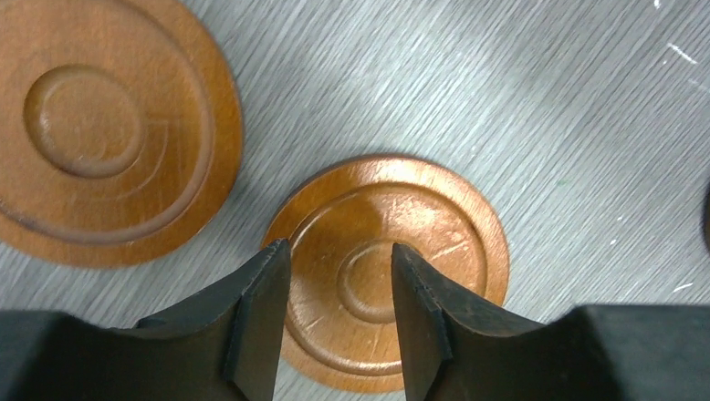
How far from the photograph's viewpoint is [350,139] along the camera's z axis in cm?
15.9

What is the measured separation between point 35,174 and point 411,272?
0.139 m

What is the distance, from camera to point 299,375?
0.186 m

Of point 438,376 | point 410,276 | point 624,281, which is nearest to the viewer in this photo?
point 438,376

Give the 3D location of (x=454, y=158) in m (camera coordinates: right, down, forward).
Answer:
(0.042, -0.018, 0.167)

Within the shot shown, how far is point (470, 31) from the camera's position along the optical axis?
15.4cm

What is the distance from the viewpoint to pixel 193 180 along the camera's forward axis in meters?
0.146

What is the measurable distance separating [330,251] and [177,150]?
71 mm

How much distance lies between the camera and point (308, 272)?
16.6 centimetres

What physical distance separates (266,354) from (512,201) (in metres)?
0.125

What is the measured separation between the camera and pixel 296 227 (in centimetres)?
16.1

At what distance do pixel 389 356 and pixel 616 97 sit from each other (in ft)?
0.496

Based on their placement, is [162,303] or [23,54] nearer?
[23,54]

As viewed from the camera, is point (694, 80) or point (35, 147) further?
point (694, 80)

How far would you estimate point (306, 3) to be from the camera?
144 mm

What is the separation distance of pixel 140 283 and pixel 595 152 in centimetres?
20.5

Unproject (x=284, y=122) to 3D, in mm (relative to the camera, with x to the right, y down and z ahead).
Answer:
(-28, -31, 154)

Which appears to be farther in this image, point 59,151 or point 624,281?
point 624,281

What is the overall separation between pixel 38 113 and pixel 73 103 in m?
0.013

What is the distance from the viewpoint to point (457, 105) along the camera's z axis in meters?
0.161

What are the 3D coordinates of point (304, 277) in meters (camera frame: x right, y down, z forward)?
(-0.021, 0.033, 0.166)

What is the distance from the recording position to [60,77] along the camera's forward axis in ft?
0.439

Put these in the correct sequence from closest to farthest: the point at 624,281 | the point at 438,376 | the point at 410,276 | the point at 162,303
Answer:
the point at 438,376, the point at 410,276, the point at 162,303, the point at 624,281
